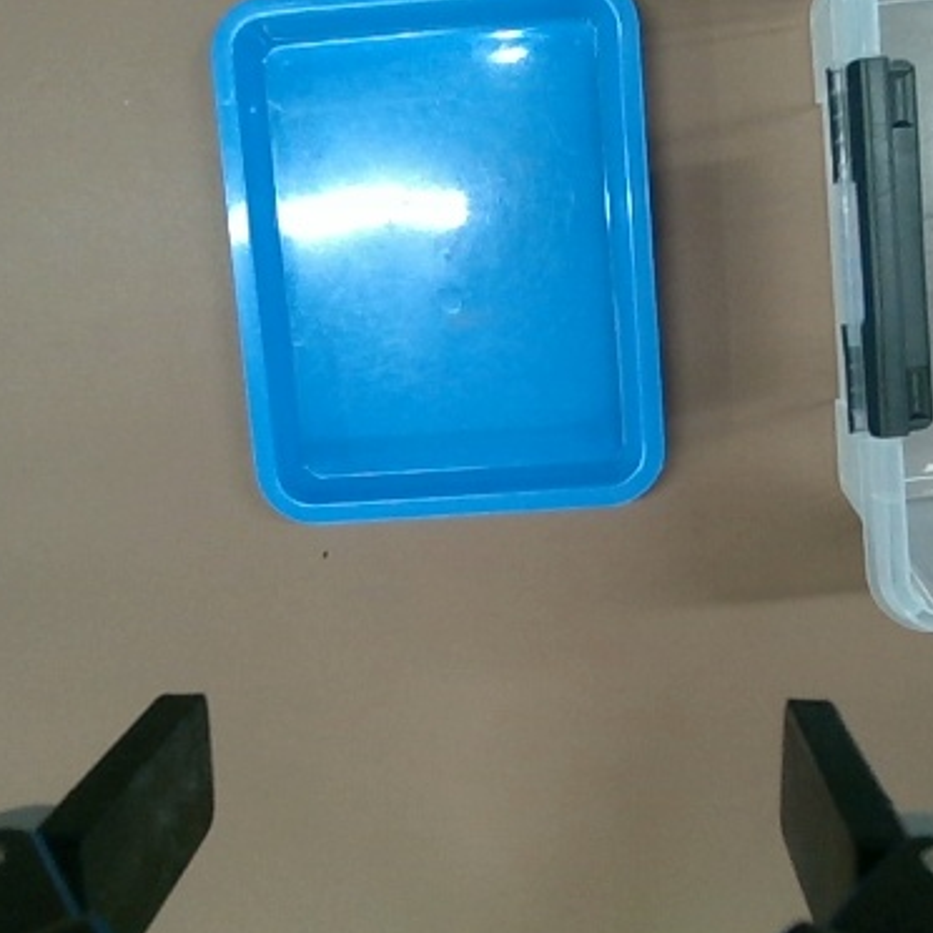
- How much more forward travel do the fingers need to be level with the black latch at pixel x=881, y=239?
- Still 300 millimeters.
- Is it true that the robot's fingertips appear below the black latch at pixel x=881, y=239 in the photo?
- Yes.
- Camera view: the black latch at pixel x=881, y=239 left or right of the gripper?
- Confirmed: right.
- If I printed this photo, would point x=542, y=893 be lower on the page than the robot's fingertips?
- Yes.
